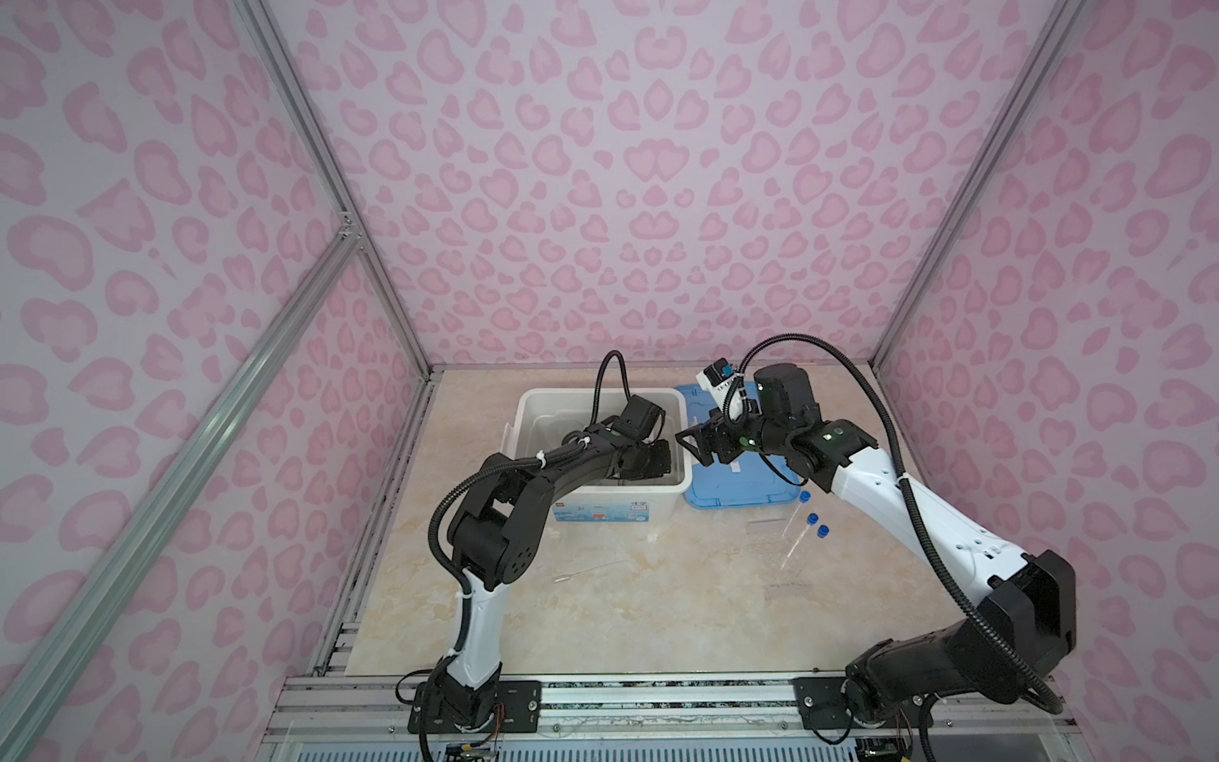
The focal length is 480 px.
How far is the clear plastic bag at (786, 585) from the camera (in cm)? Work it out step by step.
True size ≈ 9.8 cm
Endpoints: (760, 585), (813, 585)
Size in the image = 813 - 760 = 53 px
Depth = focal length · true size / size in the image = 480 · 9.8 / 53 = 88.8 cm
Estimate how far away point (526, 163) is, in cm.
89.1
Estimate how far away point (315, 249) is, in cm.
85.9
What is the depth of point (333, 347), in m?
0.91
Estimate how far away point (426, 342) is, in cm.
120.3
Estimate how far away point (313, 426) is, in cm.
86.1
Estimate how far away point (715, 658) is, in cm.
79.9
